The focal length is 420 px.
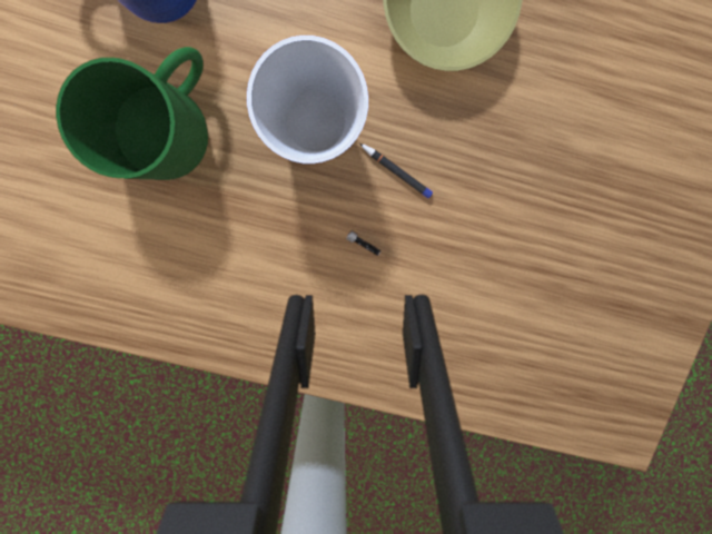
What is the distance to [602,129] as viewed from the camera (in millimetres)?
420

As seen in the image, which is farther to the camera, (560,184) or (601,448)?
(601,448)

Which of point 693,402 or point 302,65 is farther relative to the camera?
point 693,402

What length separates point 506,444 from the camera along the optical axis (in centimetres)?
123.7

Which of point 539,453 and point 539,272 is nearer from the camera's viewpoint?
point 539,272

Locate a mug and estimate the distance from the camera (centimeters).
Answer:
(134,118), 39.9 centimeters

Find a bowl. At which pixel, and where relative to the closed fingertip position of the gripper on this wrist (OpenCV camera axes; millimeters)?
[452, 29], offset (89, -237, 257)

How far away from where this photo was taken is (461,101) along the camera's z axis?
1.347 ft

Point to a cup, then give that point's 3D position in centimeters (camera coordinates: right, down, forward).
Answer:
(307, 99), at (-4.6, -15.9, 40.1)

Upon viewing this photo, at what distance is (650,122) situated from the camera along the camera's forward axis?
1.381ft

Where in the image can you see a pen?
[398, 171]

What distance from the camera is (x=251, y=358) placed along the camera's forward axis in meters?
0.45

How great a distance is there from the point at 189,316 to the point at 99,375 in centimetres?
91.7

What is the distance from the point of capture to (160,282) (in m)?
0.43

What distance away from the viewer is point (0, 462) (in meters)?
1.19

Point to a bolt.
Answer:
(363,243)

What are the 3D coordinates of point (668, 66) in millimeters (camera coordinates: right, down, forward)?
(304, -195, 412)

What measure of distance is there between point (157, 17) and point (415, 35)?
0.760 feet

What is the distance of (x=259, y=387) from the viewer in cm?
117.6

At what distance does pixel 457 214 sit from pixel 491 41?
158 mm

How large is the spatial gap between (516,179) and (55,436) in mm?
1374

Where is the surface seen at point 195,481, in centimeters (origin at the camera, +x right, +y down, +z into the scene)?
(-46.4, 61.9, 122.2)
